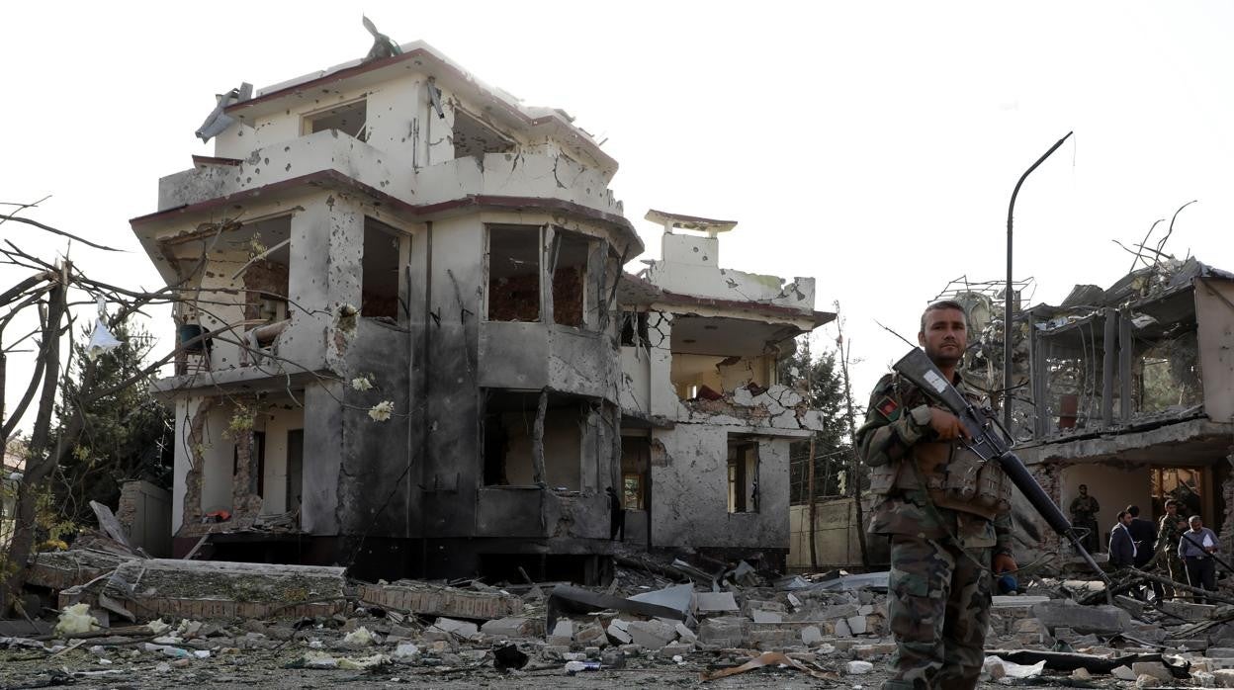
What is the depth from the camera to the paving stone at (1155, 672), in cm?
740.6
